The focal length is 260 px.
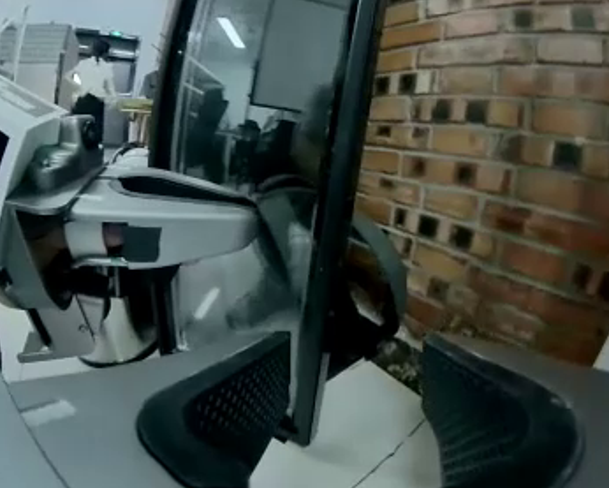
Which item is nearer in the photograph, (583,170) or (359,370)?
(583,170)

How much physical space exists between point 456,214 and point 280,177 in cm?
33.5

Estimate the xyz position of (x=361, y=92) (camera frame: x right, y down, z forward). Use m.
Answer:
(0.056, -0.158, 0.246)

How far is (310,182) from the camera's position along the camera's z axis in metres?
0.318

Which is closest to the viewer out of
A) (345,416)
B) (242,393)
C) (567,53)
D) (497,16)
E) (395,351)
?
(242,393)

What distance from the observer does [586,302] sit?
276mm

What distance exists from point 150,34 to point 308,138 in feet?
15.087

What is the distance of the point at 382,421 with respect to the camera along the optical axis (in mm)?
495

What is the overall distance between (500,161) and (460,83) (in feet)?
0.566

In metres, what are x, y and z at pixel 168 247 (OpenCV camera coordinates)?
(-0.071, 0.003, 0.136)

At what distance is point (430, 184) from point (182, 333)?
2.086ft

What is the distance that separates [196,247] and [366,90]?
23.4cm

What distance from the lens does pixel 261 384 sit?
0.273 ft

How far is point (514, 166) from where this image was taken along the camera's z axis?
34.4 centimetres

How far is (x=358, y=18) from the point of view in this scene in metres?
0.223

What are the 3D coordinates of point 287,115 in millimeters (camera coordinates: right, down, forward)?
(-26, -165, 322)

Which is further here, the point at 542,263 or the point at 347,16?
the point at 542,263

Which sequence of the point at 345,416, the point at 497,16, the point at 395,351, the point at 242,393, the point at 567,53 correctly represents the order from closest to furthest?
the point at 242,393, the point at 567,53, the point at 497,16, the point at 345,416, the point at 395,351

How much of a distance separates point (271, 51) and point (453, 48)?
360mm

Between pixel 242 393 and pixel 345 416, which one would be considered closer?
pixel 242 393

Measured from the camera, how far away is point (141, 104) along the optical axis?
73.02 inches

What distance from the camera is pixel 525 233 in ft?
1.145

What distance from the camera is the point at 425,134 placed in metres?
0.475
